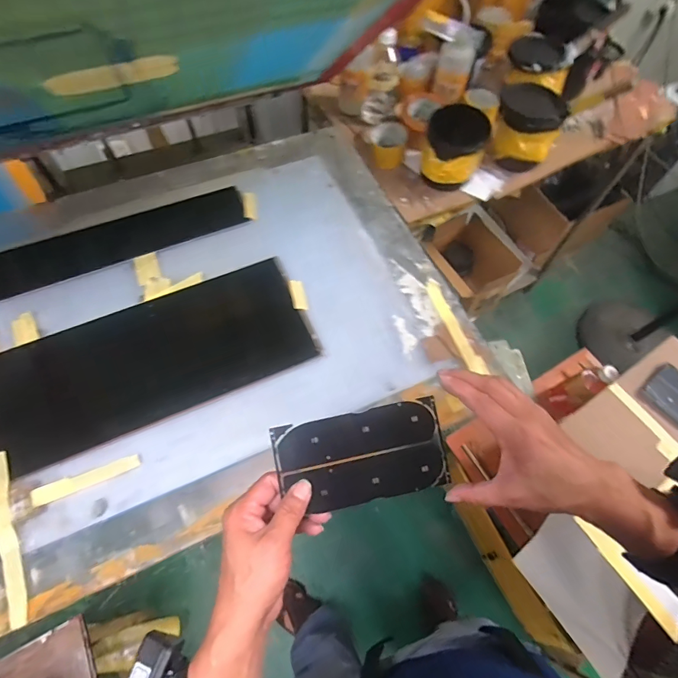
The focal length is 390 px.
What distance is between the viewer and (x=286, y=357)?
114.3cm

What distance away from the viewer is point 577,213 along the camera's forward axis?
4.768 ft

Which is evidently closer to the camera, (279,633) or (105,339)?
(105,339)

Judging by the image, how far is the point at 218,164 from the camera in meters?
0.845

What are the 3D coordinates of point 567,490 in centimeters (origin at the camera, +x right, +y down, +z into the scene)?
(19.0, 12.6, 32.4)

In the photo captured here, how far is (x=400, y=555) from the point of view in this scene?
1.278 metres

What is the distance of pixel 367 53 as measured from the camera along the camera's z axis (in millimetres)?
915

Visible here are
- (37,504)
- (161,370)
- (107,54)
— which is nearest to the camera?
(107,54)

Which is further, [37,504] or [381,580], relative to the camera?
[381,580]

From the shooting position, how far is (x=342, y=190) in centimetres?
80.5

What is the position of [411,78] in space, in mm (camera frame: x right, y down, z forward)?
(175, -629, 945)

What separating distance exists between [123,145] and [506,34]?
3.772 feet

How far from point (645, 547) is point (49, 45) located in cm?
71.2

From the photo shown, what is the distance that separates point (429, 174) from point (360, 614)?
4.226 ft

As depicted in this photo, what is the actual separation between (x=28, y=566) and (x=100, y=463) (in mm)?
137

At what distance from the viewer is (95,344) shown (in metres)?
0.948

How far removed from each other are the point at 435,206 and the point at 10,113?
0.721m

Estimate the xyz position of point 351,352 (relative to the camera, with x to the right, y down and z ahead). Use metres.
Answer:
(0.019, 0.021, 0.624)

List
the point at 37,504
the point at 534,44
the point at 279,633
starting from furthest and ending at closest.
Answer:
1. the point at 279,633
2. the point at 534,44
3. the point at 37,504

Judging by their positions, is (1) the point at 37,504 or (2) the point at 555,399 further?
(2) the point at 555,399

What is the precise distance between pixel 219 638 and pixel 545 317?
1.668 m

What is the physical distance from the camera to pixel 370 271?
704 millimetres

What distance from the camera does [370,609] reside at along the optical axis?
1.241 metres
